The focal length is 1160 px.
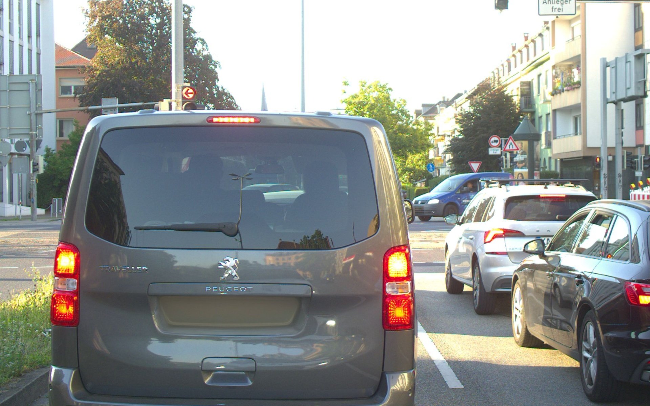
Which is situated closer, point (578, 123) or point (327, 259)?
point (327, 259)

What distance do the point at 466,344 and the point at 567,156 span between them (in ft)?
205

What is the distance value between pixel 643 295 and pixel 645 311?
0.67ft

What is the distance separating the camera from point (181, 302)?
5.47 metres

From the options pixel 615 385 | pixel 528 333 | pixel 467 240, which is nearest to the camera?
pixel 615 385

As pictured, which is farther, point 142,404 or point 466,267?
point 466,267

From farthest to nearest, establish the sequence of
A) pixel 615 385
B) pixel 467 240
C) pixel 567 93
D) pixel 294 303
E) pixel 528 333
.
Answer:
pixel 567 93
pixel 467 240
pixel 528 333
pixel 615 385
pixel 294 303

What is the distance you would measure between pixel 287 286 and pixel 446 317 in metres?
8.39

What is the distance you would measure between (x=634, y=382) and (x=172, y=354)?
11.3 ft

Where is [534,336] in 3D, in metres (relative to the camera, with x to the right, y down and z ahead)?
(1.94, 1.26, 10.66)

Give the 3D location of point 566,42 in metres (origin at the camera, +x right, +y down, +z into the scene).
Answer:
(15.41, -9.83, 73.35)

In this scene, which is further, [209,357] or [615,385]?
[615,385]

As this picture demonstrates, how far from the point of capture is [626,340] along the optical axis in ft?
24.7

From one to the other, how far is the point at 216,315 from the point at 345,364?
656 millimetres

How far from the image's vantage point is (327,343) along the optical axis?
217 inches

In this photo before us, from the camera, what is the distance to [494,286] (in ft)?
43.7

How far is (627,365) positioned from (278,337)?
2938 millimetres

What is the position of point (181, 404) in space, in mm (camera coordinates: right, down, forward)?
(-673, 971, 5518)

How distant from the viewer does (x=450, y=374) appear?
9.52 m

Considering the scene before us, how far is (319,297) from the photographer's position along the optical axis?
18.0ft

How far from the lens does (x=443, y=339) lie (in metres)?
11.6

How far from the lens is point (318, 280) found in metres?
5.50

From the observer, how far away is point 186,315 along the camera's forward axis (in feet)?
18.3
